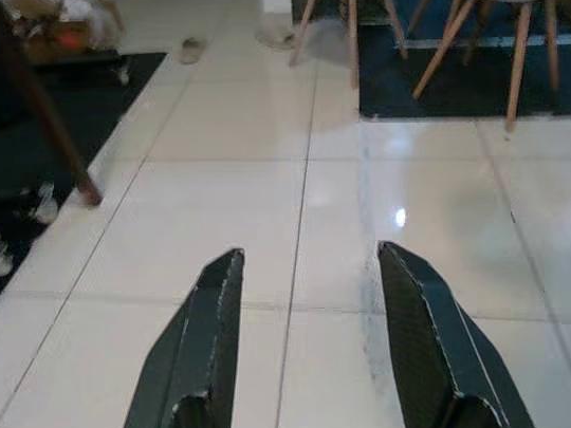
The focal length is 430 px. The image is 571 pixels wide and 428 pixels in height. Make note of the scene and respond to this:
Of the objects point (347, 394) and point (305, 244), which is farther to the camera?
point (305, 244)

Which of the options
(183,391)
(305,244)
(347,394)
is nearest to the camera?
(183,391)

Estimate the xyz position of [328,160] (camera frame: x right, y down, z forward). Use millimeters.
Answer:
(124, -156, 1254)

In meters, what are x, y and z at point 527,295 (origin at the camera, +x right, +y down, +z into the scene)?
(0.500, 0.168, 0.903)

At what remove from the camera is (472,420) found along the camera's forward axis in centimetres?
6.8

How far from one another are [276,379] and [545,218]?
742mm

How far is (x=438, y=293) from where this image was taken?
86 mm

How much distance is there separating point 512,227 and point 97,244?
3.319 ft

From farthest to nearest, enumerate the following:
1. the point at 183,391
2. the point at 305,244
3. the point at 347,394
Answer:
the point at 305,244 → the point at 347,394 → the point at 183,391

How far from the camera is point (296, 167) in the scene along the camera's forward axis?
124.0 cm

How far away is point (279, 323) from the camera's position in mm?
887

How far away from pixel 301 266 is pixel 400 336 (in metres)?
0.902

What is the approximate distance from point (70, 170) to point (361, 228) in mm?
752

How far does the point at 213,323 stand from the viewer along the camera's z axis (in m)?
0.078

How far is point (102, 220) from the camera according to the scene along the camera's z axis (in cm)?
114.2

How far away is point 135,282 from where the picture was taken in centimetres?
98.3

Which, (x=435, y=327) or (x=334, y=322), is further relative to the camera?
(x=334, y=322)

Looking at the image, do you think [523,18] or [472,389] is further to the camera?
[523,18]

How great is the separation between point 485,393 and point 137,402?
0.179 ft

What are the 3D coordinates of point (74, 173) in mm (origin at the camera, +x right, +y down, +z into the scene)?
(-546, -104, 1103)

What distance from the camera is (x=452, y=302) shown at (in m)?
0.084

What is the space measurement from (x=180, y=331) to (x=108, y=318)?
0.936 metres

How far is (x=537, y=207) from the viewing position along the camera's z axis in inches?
42.02
